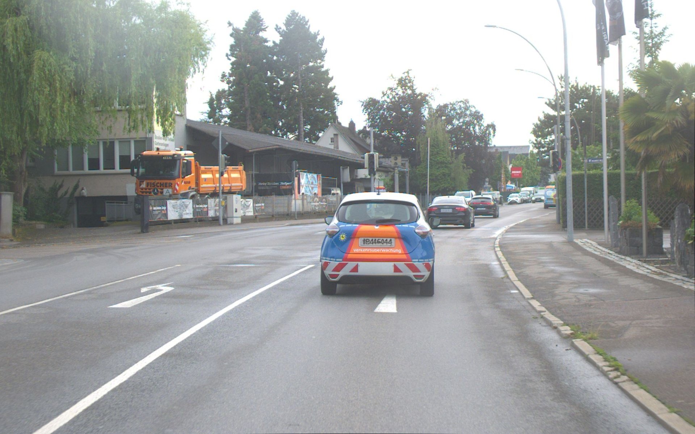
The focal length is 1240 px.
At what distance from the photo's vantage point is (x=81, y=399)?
8.82 meters

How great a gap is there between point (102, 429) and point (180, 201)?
4317cm

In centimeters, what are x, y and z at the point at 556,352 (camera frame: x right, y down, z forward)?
(200, 131, 1170)

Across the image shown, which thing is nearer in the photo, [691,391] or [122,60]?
[691,391]

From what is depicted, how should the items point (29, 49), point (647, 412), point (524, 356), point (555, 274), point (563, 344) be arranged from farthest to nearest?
point (29, 49)
point (555, 274)
point (563, 344)
point (524, 356)
point (647, 412)

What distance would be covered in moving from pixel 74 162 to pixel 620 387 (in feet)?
188

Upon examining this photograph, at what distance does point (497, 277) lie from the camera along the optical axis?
844 inches

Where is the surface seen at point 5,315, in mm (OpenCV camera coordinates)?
(-3953, 1195, 14414)

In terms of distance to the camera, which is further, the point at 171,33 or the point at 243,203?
the point at 243,203

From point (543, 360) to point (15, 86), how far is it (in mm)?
37333

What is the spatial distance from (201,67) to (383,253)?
35.4 m

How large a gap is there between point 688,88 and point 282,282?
8763 mm

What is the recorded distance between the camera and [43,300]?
1664 cm

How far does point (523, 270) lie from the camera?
2287 cm

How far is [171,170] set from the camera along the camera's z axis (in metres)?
56.2

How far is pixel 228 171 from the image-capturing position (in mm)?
59953

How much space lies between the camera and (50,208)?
2437 inches

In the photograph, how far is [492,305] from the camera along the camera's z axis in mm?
16476

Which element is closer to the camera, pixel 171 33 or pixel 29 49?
pixel 29 49

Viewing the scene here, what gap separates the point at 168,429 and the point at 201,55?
41959mm

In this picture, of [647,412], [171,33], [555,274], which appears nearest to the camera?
[647,412]

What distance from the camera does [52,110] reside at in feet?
147

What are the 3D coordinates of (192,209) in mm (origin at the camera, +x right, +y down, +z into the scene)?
(-6389, -123, 51988)
